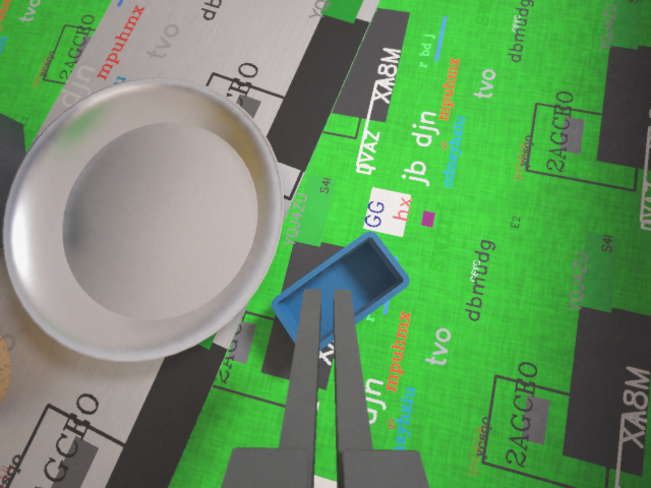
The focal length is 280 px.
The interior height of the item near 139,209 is 2.4 cm.
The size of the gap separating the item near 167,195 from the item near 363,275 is 1.5 cm.
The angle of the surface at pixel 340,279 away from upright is 90°.
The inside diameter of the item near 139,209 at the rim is 23.8 cm.
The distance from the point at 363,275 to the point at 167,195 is 19.2 cm.
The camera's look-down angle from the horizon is 81°.
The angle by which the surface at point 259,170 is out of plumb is 59°.
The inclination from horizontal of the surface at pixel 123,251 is 0°.
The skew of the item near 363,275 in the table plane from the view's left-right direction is 35°.
